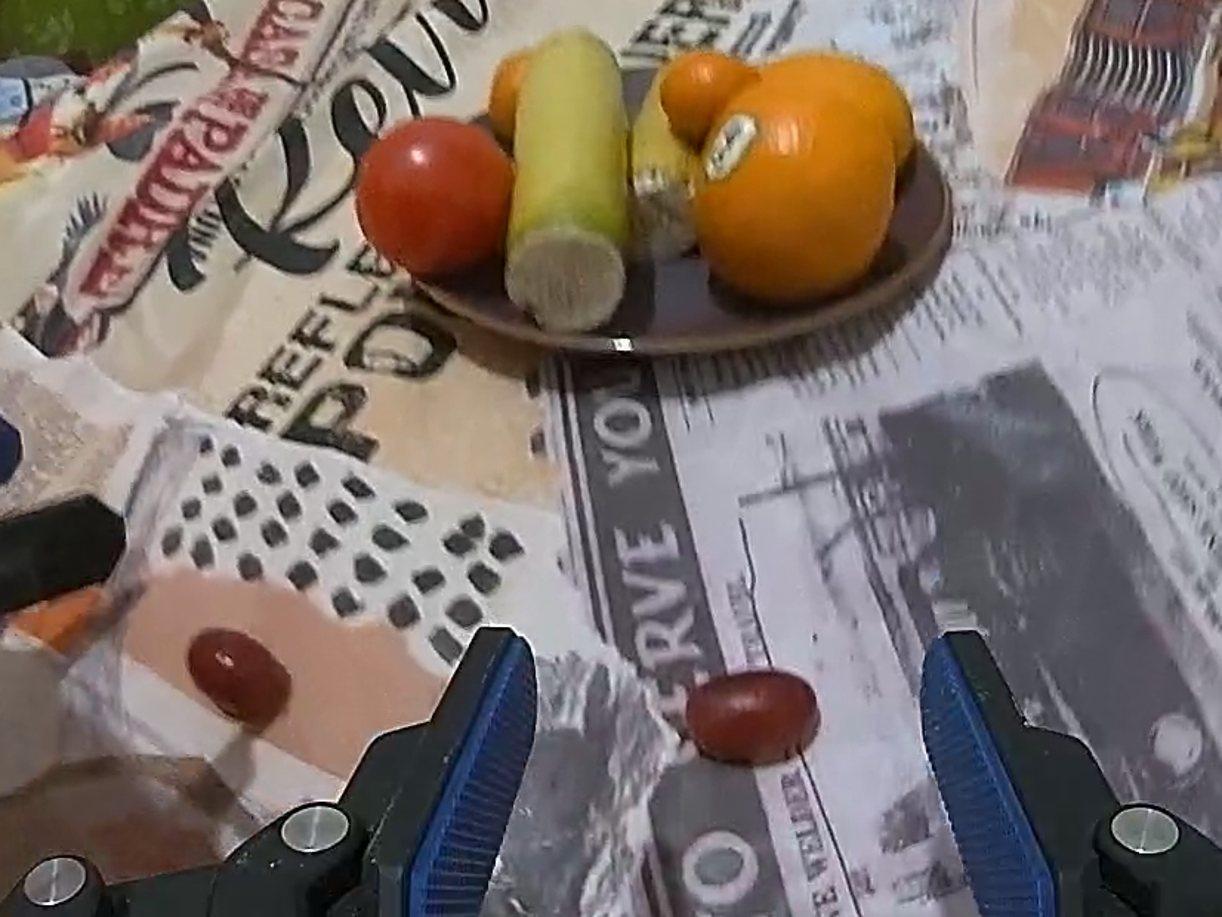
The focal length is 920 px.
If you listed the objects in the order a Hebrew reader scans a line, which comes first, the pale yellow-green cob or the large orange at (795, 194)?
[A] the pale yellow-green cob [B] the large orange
[B]
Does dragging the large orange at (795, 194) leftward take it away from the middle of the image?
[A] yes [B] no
[B]
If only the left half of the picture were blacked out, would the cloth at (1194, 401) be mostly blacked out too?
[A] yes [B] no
[B]
